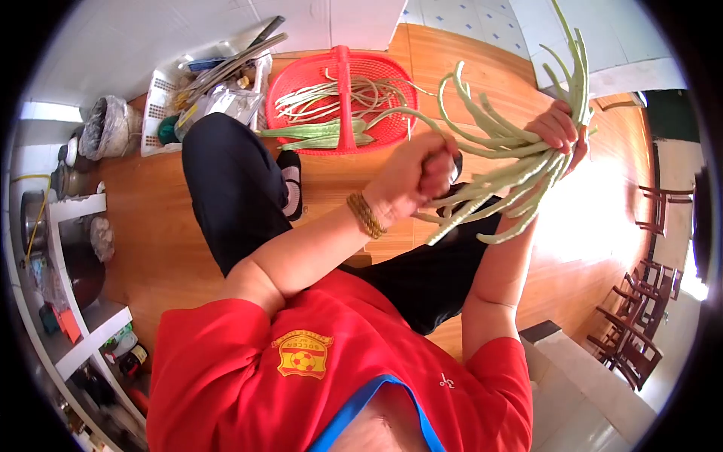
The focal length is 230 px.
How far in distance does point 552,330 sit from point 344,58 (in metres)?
1.562

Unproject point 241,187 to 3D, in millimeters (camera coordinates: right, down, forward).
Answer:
(-168, -55, 303)

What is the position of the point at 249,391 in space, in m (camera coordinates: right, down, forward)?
(-0.074, 0.113, 0.115)

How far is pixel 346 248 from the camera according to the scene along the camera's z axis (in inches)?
11.24

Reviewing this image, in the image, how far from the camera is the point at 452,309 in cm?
37.5

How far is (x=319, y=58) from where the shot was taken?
0.546m

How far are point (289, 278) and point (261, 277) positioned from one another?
0.036 metres

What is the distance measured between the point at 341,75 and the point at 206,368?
20.55 inches

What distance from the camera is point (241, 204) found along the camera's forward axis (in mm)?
308

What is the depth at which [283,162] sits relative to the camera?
27.28 inches

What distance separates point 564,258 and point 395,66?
4.343ft

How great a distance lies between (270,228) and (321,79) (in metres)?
0.538

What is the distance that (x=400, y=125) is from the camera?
0.662 meters

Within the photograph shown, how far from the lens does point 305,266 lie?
27.9 cm

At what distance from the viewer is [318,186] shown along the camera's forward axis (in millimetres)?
699

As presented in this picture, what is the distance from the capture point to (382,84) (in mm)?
632

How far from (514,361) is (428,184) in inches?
9.44

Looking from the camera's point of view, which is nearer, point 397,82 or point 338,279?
point 338,279

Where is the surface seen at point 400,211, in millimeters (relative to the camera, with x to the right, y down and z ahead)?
(50, -17, 273)
